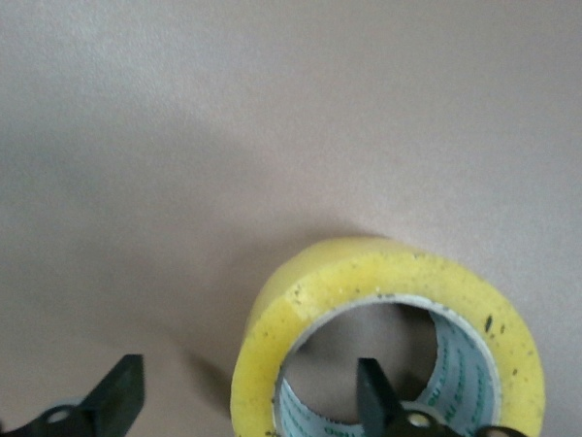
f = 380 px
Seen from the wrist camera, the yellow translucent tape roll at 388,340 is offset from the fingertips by 6.3cm right.
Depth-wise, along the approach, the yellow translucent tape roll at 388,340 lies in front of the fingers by 0.9cm.
